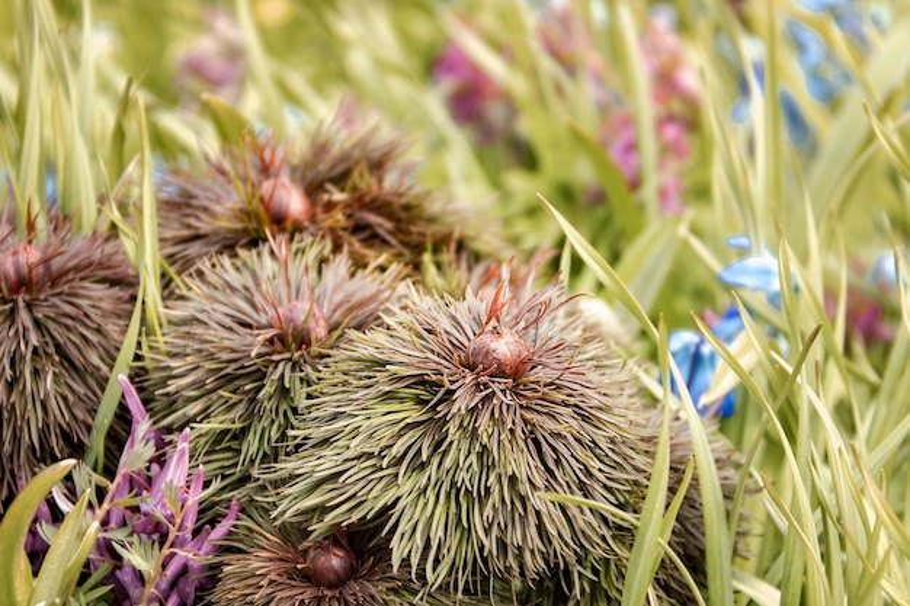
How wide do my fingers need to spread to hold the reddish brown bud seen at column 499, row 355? The estimated width of the reddish brown bud seen at column 499, row 355 is 0.016 m.
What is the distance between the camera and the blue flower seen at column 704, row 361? The blue flower seen at column 704, row 361 sits 0.497 m from the camera.
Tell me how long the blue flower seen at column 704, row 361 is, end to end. Taking its longest dimension, the blue flower seen at column 704, row 361 measures about 0.038 m.
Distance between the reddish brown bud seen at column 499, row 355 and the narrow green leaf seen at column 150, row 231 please The estimated distance from the narrow green leaf seen at column 150, row 231 to the reddish brown bud seen at column 499, row 355 is 0.122 m.
